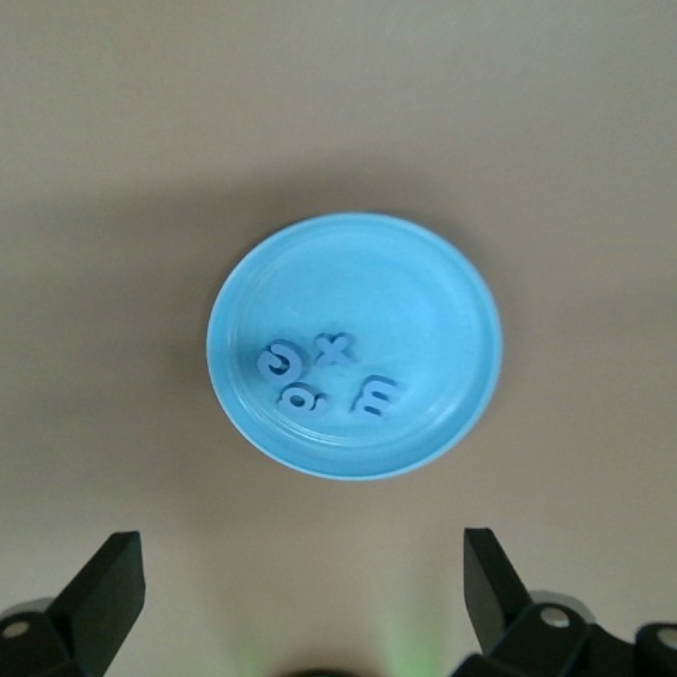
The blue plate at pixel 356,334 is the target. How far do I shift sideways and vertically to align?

Right 2.5 centimeters, up 3.8 centimeters.

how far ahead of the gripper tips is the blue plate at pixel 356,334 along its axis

22.1 centimeters.

